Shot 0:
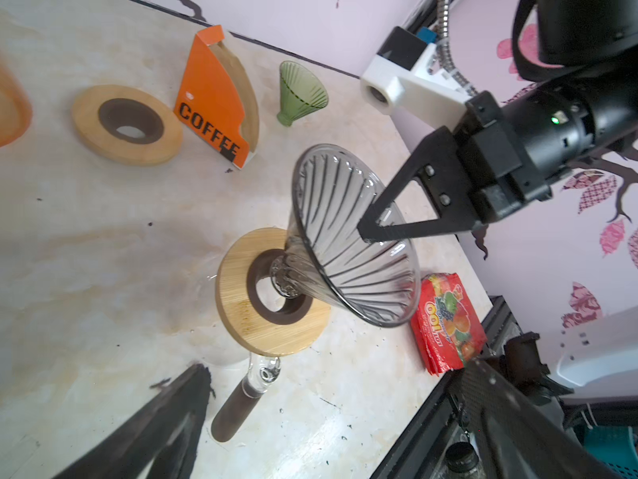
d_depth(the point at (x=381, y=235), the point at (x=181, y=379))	0.10 m
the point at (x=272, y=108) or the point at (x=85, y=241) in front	The point at (x=85, y=241)
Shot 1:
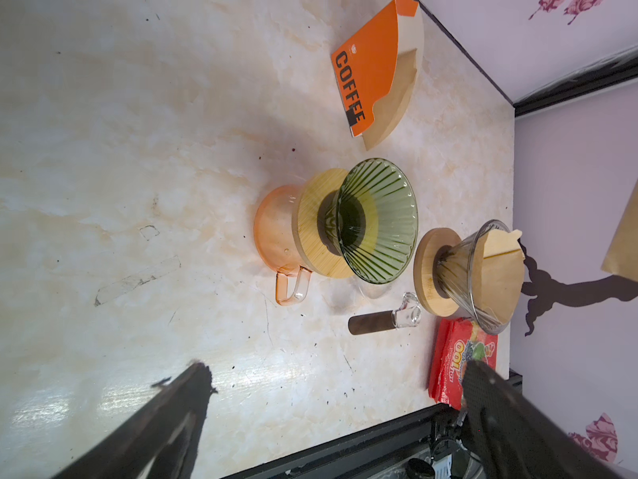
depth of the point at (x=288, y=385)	0.34 m
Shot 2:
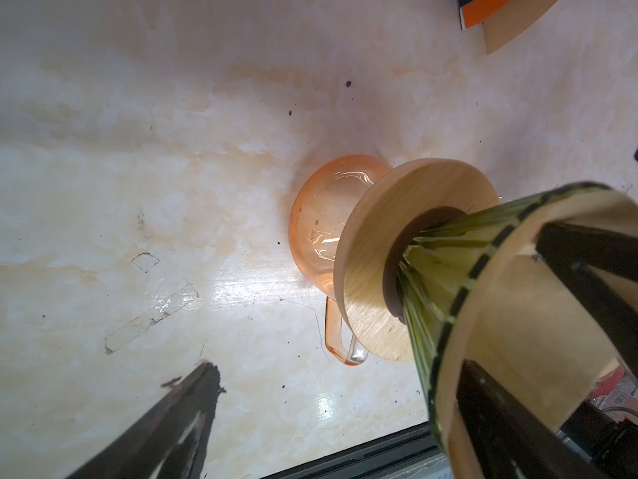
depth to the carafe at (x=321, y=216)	0.21 m
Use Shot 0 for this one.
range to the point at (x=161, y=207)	0.32 m
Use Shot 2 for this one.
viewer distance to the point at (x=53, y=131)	0.15 m
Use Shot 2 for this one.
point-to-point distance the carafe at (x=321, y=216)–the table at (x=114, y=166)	0.13 m
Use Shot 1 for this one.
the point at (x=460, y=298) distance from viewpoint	0.27 m
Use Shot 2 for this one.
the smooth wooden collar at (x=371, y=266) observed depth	0.12 m
